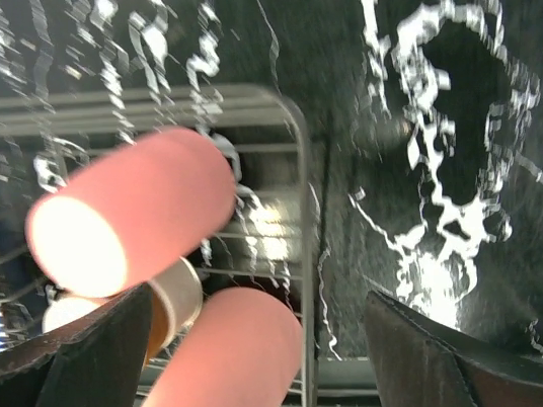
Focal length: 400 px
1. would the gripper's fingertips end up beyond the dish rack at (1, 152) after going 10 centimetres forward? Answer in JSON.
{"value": false}
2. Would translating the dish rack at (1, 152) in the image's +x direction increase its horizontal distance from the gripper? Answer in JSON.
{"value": false}
